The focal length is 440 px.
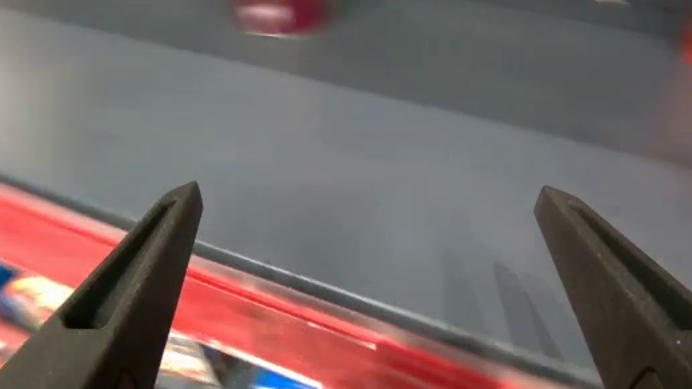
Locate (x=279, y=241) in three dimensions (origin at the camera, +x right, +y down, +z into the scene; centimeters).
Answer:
(-2.9, 2.0, 18.7)

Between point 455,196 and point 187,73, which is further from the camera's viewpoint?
point 187,73

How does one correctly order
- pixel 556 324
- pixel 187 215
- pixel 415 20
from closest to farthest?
pixel 187 215, pixel 556 324, pixel 415 20

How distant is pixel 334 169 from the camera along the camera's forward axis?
8.48 inches

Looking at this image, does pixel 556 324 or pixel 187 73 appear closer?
pixel 556 324

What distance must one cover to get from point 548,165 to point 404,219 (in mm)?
82

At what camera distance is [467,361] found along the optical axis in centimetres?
15.6

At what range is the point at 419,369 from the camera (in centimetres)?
16.3

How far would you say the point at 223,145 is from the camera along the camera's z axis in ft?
0.74

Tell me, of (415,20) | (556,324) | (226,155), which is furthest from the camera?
(415,20)

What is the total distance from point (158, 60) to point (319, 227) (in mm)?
169

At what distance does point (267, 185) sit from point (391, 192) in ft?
0.19

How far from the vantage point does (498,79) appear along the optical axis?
0.27 metres

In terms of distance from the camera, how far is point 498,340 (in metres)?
0.16

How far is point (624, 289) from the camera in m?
0.09

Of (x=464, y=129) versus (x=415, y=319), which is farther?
(x=464, y=129)

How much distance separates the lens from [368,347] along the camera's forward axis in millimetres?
166

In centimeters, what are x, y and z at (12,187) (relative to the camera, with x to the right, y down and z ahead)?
(-15.4, -0.3, 19.9)

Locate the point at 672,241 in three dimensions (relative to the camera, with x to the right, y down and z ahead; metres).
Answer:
(0.142, 0.021, 0.189)

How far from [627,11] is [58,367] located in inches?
15.33

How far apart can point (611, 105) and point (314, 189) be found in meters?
0.18

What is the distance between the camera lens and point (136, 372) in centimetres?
8.0
